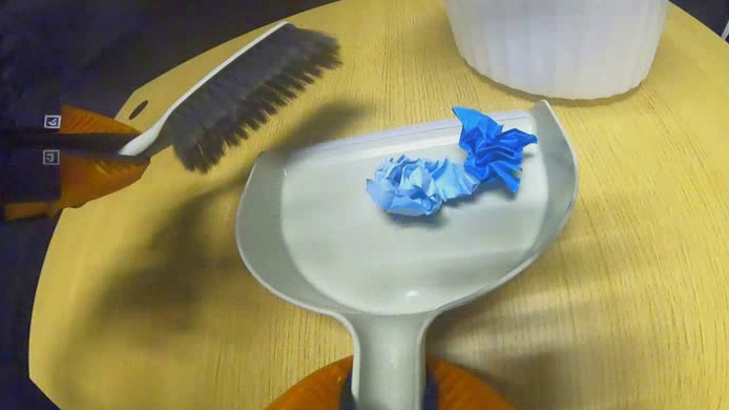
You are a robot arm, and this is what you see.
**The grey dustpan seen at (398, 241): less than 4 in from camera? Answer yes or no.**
no

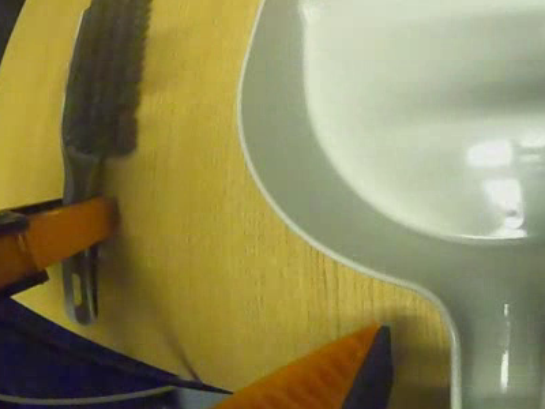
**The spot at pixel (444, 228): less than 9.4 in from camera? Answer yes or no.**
yes

